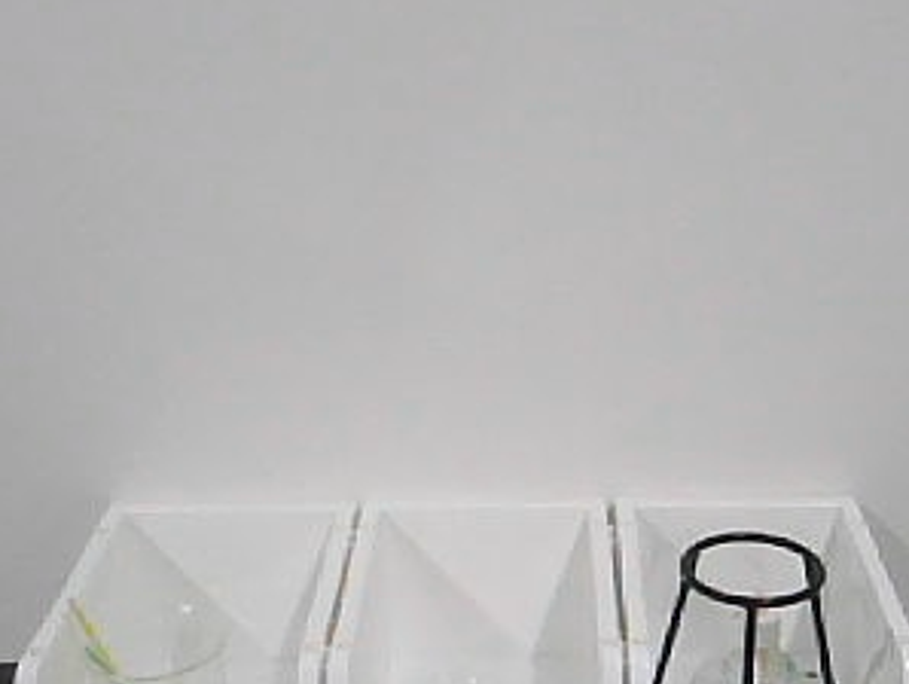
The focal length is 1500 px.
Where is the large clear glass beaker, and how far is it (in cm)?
(166, 661), 96.0 cm
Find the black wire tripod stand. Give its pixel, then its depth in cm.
(754, 572), 95.8 cm
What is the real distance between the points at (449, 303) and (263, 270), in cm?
11.1
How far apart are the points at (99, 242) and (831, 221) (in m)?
0.428
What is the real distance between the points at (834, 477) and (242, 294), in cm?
38.1
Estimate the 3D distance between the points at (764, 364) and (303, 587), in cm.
32.1
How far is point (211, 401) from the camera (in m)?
0.915
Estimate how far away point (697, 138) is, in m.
0.860
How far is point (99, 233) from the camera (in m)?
0.873
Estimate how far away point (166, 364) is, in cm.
90.2
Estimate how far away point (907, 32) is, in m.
0.840
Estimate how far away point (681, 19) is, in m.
0.834
